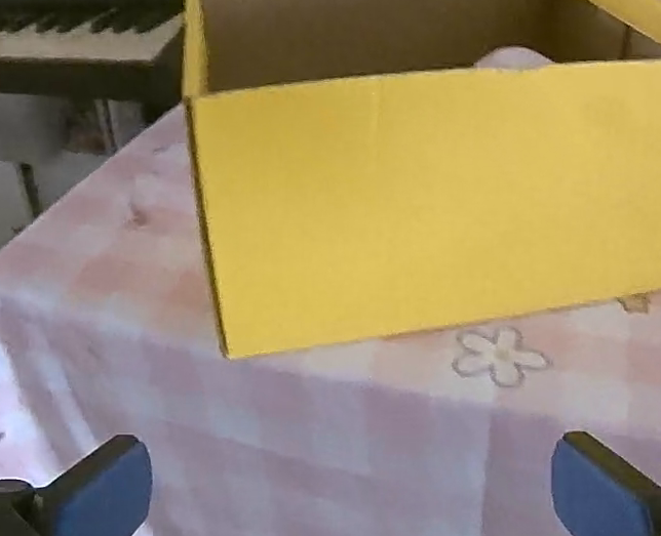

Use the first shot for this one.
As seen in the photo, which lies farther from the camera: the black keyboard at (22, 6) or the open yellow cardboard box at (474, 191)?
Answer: black keyboard
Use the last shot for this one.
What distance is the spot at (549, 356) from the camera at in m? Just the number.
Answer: 0.304
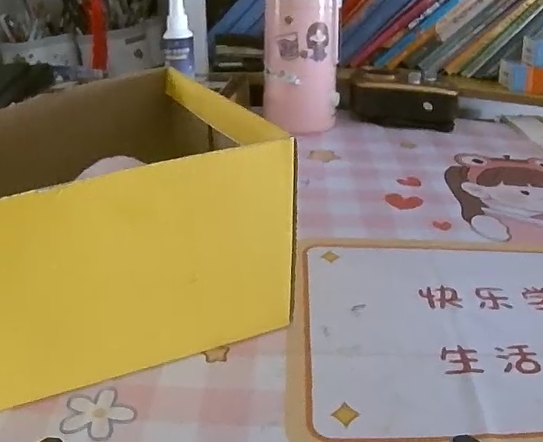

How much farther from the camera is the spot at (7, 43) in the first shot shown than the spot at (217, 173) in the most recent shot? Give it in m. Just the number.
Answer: 0.403
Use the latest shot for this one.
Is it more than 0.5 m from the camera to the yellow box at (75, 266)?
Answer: no
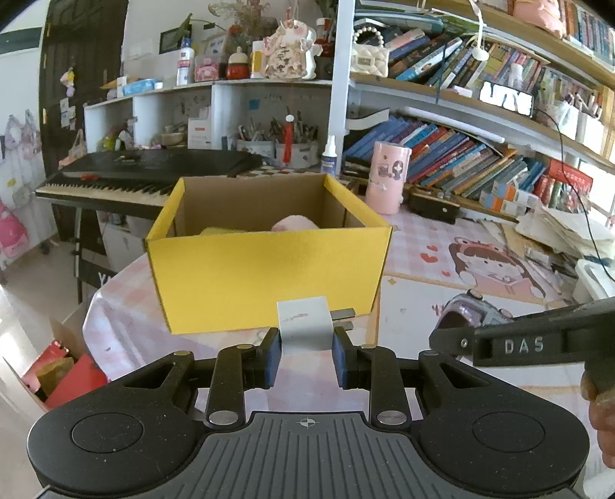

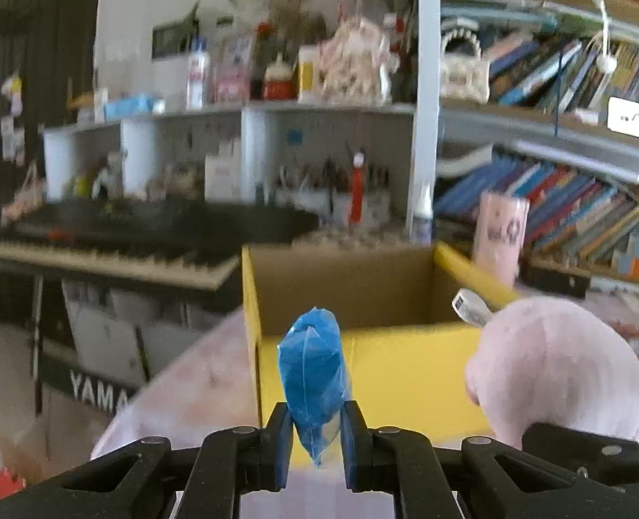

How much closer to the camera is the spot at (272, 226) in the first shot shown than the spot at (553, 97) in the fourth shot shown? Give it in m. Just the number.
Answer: 0.426
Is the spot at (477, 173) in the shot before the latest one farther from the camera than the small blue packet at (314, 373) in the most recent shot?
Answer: yes
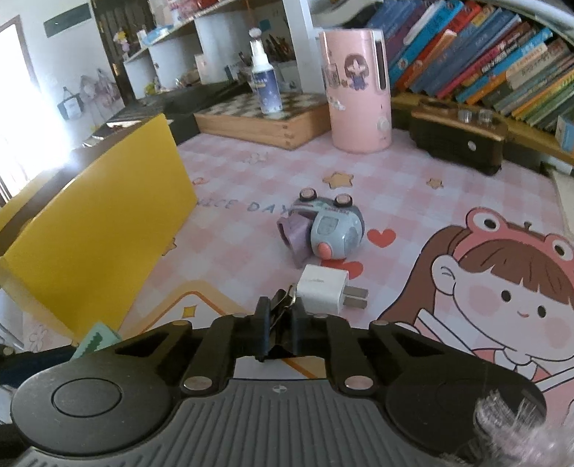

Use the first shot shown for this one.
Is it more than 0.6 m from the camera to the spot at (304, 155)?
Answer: no
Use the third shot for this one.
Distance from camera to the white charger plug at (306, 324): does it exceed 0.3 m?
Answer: no
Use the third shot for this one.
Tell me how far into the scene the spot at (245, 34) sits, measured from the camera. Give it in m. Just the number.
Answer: 0.699
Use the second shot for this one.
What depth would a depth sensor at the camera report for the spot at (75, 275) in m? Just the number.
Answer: 0.254
